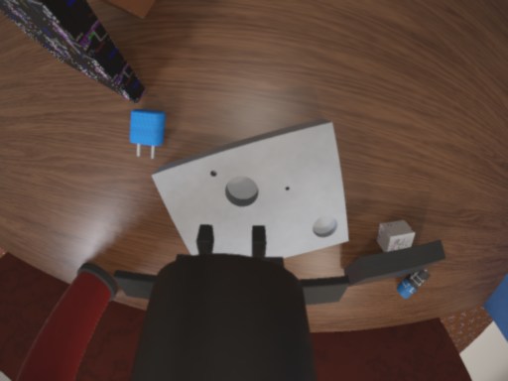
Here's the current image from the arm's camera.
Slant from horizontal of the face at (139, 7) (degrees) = 90 degrees
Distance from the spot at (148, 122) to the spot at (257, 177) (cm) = 13 centimetres
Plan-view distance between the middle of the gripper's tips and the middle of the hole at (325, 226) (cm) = 11 centimetres
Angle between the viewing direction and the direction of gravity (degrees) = 24 degrees
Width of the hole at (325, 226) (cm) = 3 centimetres
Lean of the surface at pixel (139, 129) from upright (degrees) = 89 degrees
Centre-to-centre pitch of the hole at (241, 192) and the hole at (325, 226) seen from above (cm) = 10 centimetres
